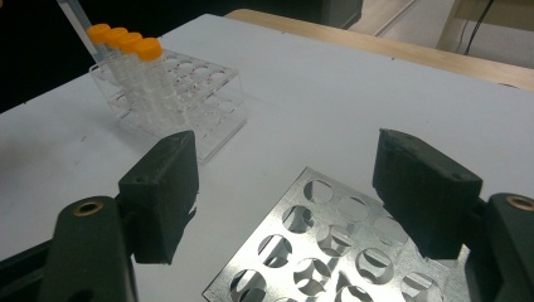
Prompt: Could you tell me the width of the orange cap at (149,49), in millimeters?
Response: 20

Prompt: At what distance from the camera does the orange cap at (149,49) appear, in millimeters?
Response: 225

